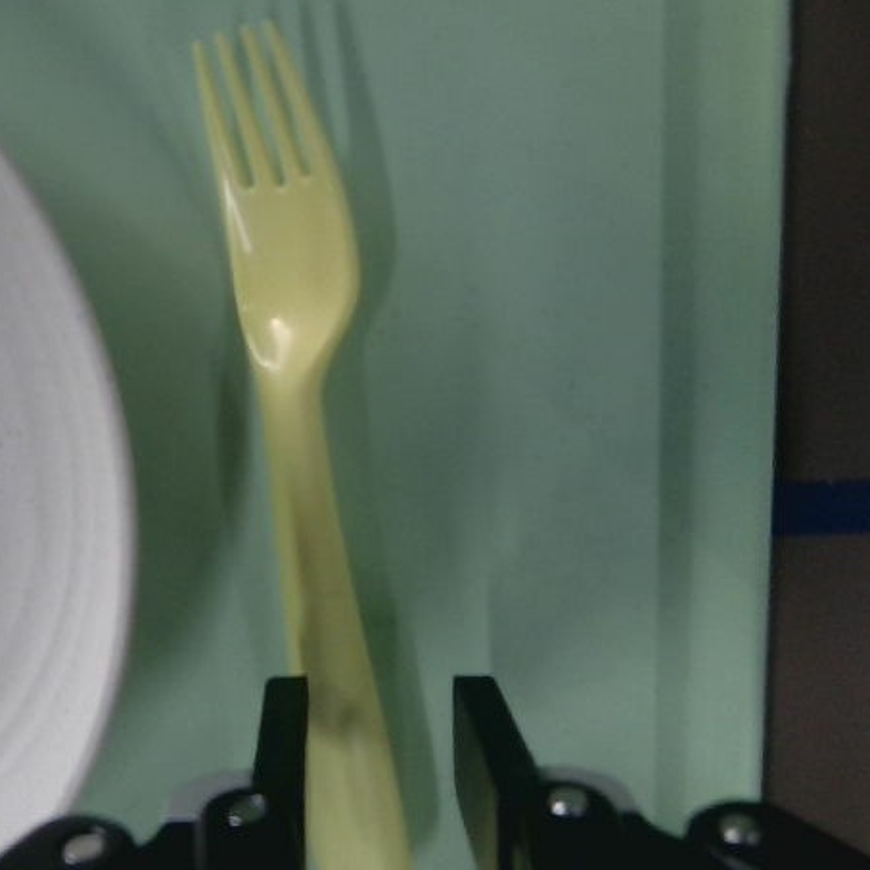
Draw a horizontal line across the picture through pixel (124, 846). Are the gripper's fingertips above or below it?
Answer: above
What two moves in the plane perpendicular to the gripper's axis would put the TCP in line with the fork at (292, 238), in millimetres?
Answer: left: 16 millimetres, up: 89 millimetres
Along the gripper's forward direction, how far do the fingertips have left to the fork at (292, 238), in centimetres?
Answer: 1.1 centimetres
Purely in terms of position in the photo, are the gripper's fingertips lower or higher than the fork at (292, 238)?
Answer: lower
